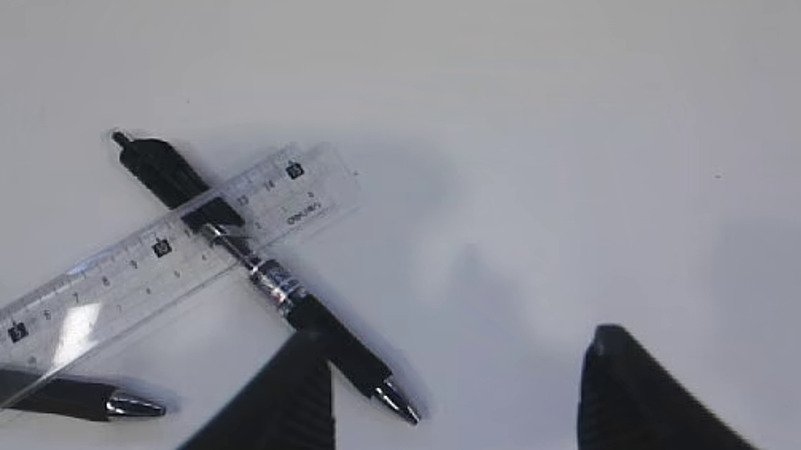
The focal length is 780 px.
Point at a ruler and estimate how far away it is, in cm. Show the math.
Location: (285, 197)
Opposite edges: (115, 244), (155, 315)
Apparent size = √((155 - 115)² + (315 - 244)²) = 81 px
Real size ≈ 2.7 cm
Depth = focal length · real size / apparent size = 780 · 2.7 / 81 = 26.0 cm
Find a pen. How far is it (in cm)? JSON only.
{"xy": [155, 161], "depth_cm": 27.0}
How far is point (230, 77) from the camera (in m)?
0.293
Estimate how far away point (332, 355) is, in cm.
24.7
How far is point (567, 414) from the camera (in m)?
0.248
